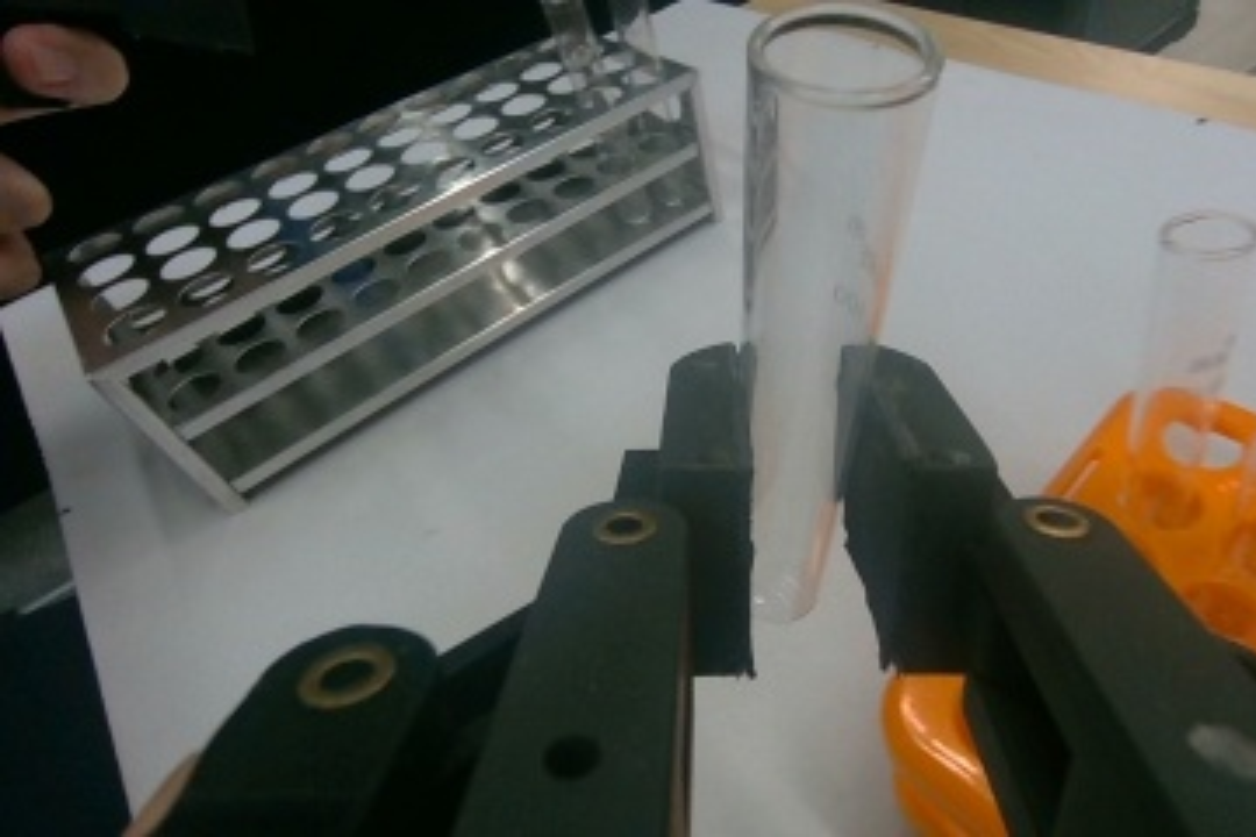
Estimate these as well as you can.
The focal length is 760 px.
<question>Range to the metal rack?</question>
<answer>24.2 cm</answer>
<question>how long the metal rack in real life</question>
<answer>24.2 cm</answer>
